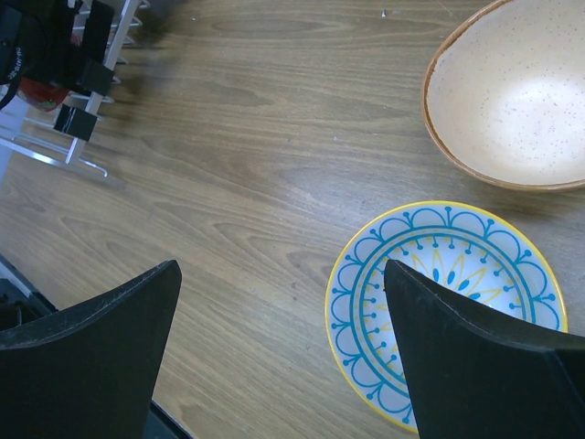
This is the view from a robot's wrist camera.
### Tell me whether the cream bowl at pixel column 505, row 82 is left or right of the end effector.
Right

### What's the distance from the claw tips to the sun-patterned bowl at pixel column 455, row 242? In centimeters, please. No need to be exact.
13 centimetres

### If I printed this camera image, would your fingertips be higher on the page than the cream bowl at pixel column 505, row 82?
No

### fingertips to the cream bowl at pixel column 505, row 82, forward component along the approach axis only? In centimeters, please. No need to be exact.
13 centimetres

